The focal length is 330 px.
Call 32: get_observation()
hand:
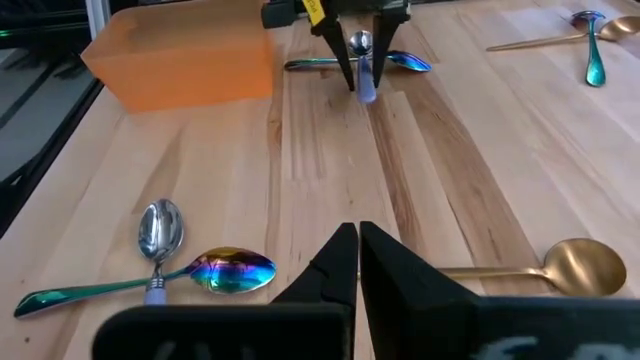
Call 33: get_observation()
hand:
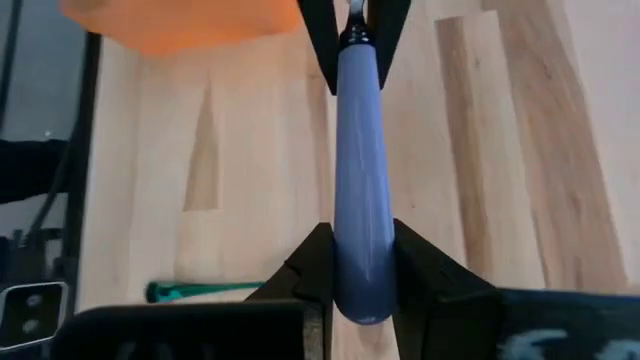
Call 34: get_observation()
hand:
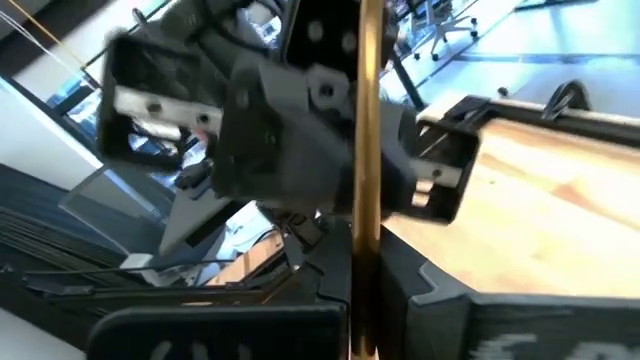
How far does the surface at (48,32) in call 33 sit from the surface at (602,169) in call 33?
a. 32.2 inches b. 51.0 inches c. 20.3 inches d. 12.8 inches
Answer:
c.
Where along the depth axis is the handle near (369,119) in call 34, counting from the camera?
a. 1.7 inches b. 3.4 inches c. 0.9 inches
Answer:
b.
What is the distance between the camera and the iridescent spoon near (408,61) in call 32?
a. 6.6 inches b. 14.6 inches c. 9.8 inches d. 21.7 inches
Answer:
b.
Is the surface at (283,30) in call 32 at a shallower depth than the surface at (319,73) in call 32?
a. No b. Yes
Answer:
a.
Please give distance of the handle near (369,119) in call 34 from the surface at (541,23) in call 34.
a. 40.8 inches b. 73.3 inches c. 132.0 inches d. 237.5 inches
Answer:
c.
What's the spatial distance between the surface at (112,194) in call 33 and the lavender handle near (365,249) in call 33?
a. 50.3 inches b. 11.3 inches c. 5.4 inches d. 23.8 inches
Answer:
b.
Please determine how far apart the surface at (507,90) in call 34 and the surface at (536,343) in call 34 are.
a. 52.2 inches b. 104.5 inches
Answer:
b.
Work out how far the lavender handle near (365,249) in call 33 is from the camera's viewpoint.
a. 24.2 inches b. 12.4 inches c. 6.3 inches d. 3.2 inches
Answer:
d.
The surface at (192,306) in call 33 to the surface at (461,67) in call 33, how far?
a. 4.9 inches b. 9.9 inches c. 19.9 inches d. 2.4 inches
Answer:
b.
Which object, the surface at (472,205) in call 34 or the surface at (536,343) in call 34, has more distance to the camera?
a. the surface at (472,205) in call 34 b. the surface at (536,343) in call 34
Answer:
a.
